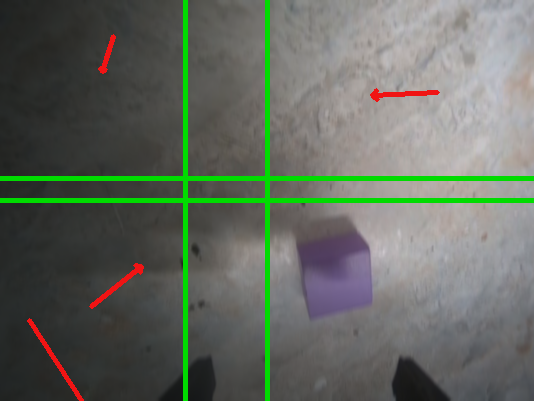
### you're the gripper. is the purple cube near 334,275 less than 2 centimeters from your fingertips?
Nope

